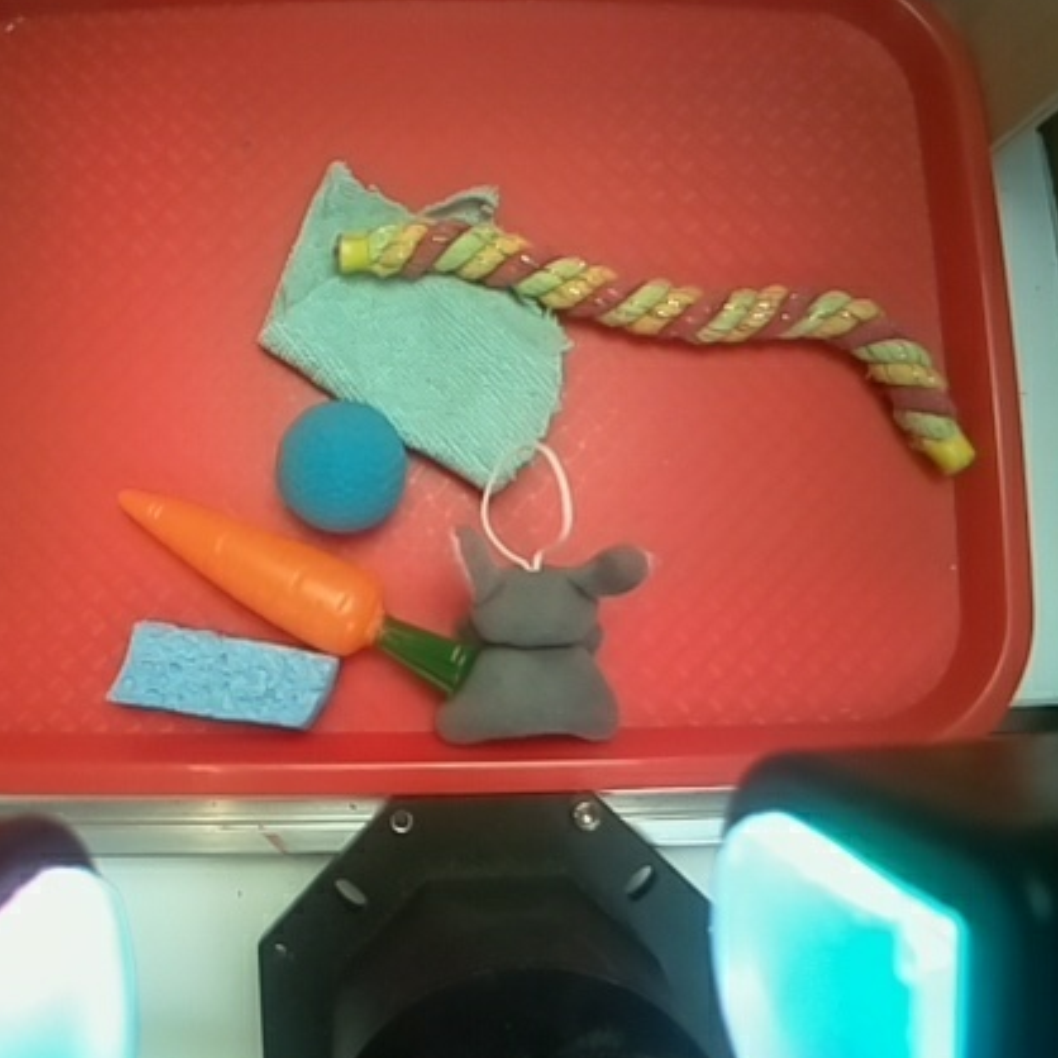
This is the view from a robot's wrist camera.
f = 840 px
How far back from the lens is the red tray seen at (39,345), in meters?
0.286 m
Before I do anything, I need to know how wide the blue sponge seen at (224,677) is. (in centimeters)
2.8 cm
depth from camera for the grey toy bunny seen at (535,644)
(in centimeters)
25.5 cm
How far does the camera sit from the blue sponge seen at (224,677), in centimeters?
26.9 cm
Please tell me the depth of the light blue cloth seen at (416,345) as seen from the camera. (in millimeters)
282 mm
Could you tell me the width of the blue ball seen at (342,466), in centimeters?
3.9 cm
